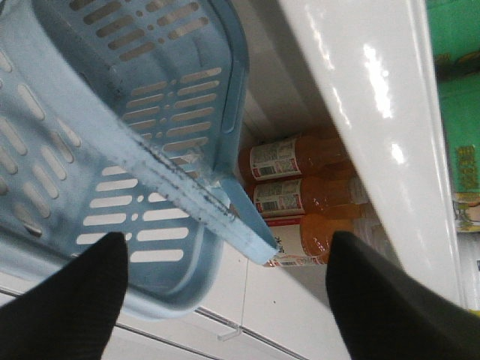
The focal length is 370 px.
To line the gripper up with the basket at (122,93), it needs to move 12 cm left.
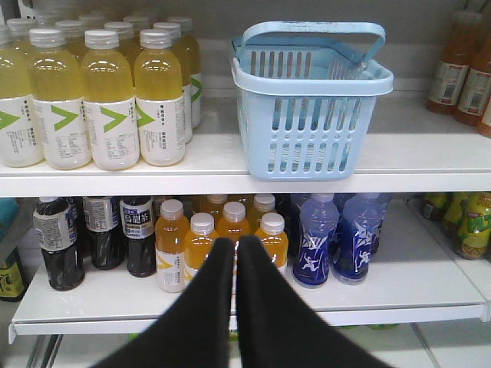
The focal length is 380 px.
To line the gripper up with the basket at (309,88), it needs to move 9 cm right.
